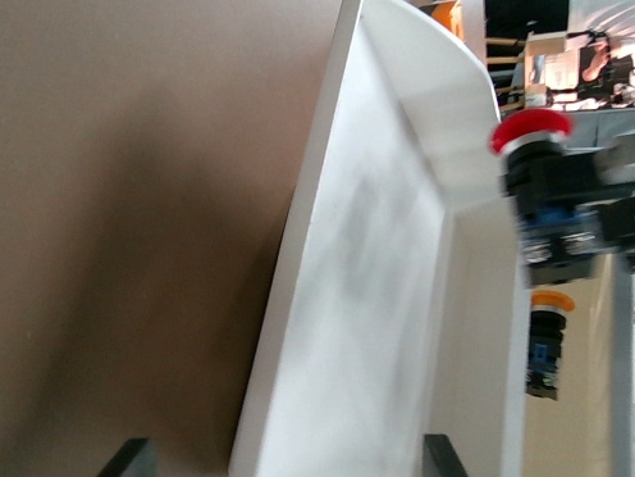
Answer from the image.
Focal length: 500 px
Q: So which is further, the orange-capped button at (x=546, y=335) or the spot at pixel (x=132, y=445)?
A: That would be the orange-capped button at (x=546, y=335).
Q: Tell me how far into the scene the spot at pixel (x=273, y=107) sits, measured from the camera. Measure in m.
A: It's about 0.453 m away.
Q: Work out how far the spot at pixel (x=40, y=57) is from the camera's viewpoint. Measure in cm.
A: I'd estimate 26.0 cm.
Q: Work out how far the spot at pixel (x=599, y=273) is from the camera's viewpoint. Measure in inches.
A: About 14.6 in.
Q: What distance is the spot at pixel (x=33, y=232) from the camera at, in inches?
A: It's about 10.1 in away.
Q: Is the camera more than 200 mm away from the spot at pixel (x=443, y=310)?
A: Yes.
